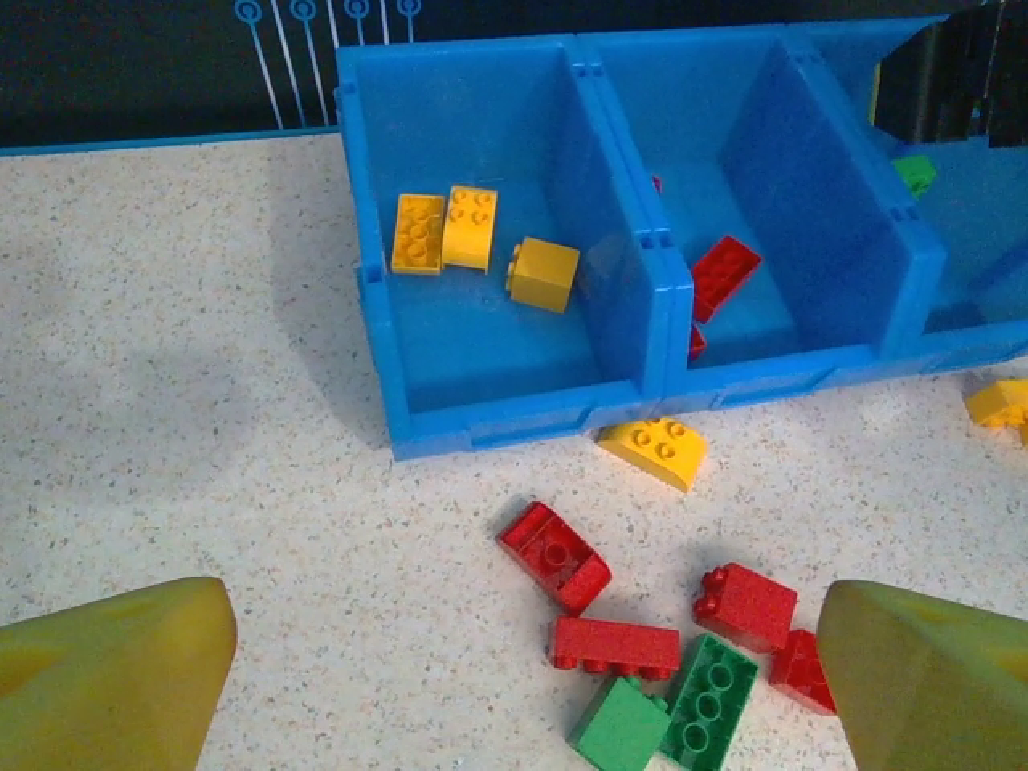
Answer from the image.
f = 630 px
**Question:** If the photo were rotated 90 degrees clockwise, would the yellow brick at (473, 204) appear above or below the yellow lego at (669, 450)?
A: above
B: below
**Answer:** A: above

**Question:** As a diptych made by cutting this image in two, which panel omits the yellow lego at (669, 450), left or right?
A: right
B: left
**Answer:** B: left

